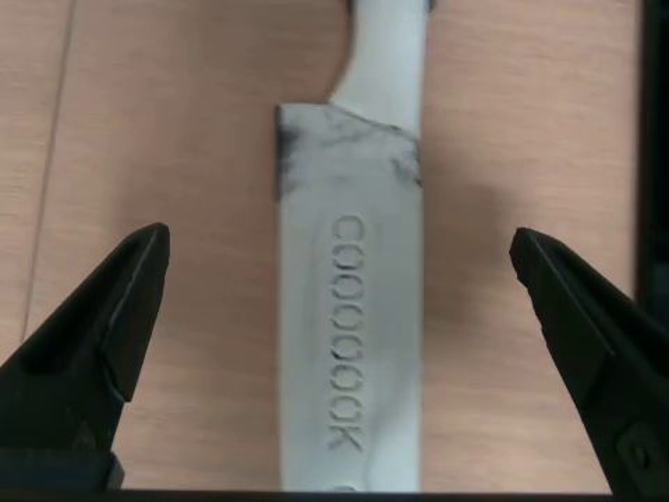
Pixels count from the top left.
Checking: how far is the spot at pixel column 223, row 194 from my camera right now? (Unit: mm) roughly 160 millimetres
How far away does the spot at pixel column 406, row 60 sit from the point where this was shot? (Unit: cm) roughly 15.4 centimetres
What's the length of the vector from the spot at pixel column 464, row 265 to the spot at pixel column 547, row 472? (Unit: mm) roughly 76 millimetres
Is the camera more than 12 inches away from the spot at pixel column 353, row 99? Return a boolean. false
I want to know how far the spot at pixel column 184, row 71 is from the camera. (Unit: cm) roughly 16.5 centimetres
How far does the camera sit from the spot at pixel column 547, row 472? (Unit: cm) roughly 15.8 centimetres
